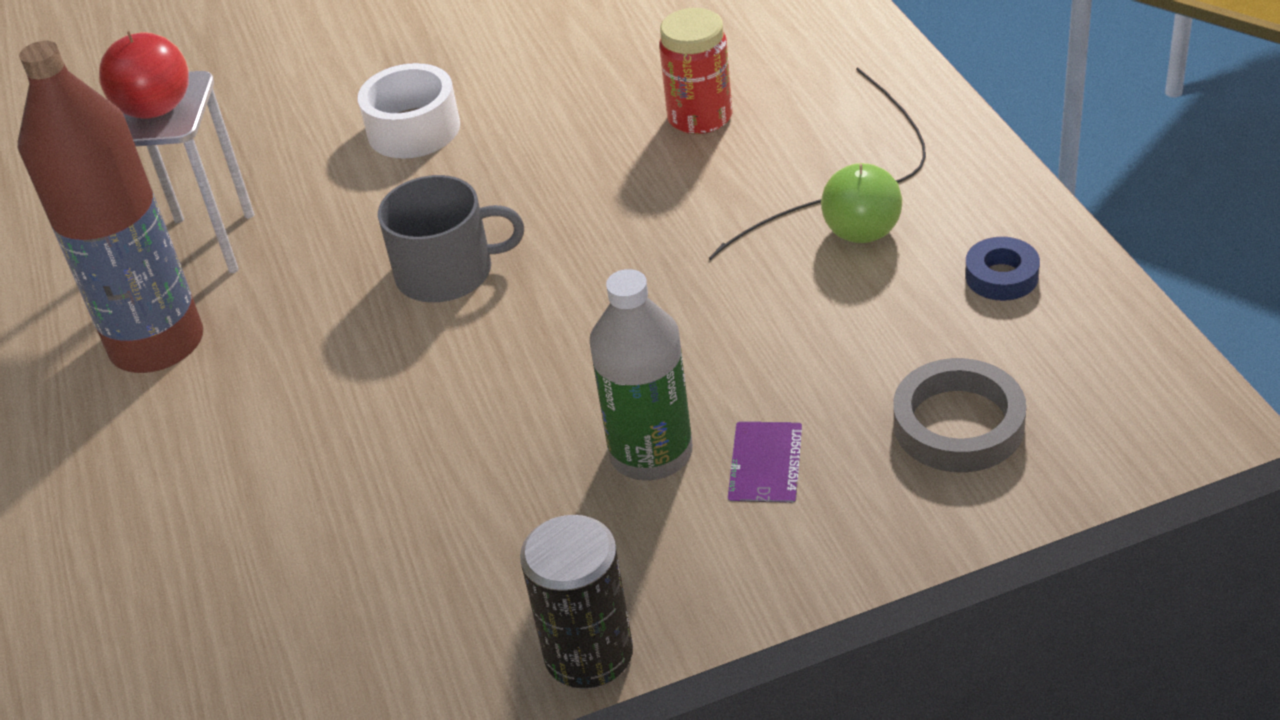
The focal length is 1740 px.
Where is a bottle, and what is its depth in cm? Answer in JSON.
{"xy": [640, 382], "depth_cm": 131.4}
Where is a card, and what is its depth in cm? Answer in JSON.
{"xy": [765, 462], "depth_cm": 138.9}
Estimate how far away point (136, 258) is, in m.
1.47
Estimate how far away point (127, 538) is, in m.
1.40
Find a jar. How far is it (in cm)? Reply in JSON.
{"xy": [695, 71], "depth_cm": 165.5}
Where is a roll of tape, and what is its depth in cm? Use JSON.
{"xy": [1002, 281], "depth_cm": 148.7}
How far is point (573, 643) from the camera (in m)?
1.21
